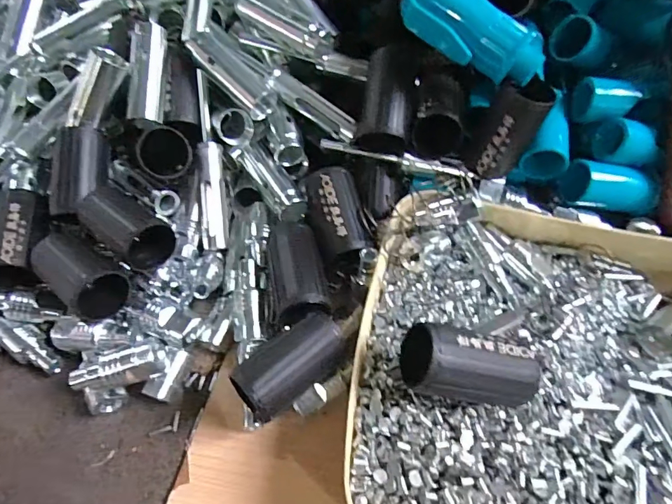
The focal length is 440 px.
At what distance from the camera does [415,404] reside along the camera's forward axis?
8.90 inches

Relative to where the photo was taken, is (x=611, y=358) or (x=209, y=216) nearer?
(x=611, y=358)

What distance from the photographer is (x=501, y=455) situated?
0.219 meters

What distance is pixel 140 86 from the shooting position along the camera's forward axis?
29.9 centimetres

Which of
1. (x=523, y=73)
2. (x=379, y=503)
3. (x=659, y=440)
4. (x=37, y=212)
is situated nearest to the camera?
(x=379, y=503)

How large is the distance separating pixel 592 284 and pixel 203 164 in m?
0.281

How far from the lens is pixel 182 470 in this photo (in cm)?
25.2

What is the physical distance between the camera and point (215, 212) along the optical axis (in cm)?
31.6

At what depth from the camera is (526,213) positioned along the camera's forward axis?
0.968ft

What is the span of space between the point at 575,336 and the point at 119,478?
11.26 inches

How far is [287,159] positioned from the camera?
1.030 feet

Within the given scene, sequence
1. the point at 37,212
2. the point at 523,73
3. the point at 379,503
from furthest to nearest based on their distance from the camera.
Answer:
1. the point at 37,212
2. the point at 523,73
3. the point at 379,503

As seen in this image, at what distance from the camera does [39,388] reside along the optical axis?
280 millimetres

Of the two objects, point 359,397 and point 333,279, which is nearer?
point 359,397

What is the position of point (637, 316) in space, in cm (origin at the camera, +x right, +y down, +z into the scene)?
(20.0, 4.3, 29.2)

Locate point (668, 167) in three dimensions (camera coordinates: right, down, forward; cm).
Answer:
(21.5, -5.5, 28.6)

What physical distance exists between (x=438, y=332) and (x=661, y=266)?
214mm

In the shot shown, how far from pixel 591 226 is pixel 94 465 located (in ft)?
1.123

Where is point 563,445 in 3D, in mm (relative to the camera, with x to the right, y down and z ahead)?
(117, 100, 226)

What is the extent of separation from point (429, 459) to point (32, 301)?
0.852 ft

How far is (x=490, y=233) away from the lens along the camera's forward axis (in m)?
0.305

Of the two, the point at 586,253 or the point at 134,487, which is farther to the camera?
the point at 586,253

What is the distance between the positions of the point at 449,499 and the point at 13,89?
413 mm
